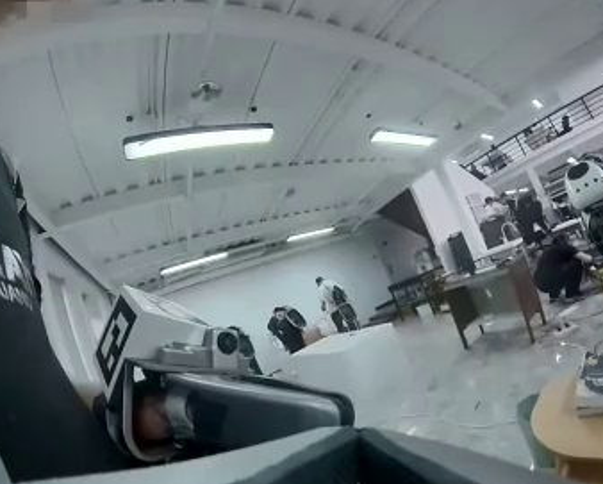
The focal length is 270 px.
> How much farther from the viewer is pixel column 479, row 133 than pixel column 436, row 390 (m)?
1.86
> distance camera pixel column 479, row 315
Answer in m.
2.46
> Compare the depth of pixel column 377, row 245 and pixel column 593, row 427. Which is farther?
pixel column 377, row 245
